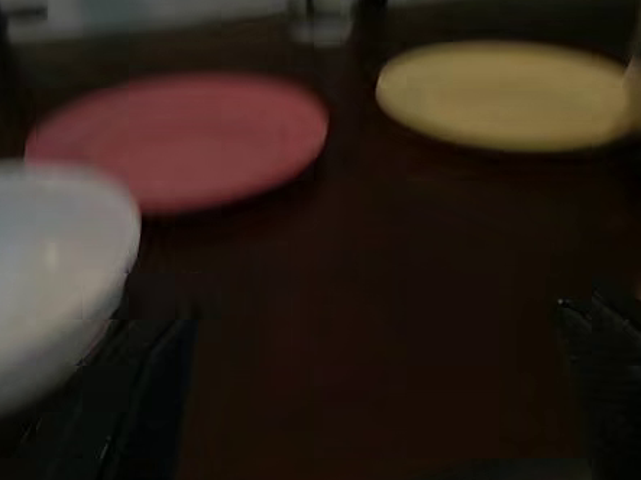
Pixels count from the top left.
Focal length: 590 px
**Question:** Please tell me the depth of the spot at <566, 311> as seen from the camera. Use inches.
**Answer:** About 4.1 inches.

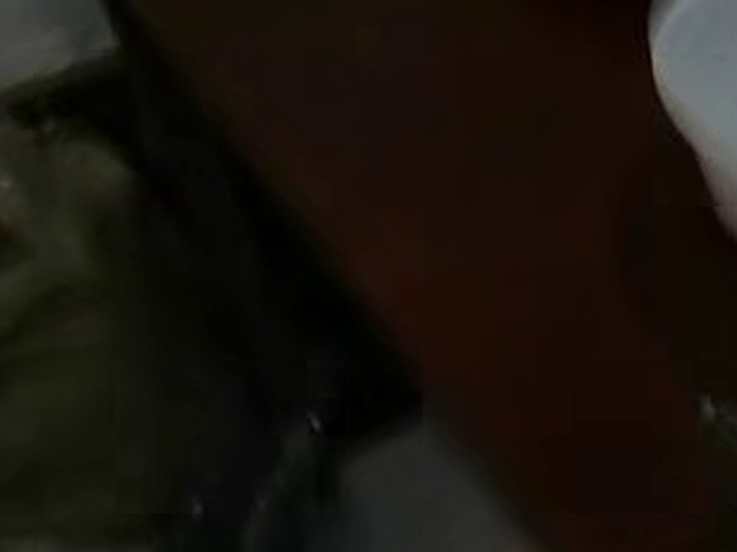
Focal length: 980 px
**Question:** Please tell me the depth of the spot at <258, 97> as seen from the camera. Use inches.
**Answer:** About 13.5 inches.

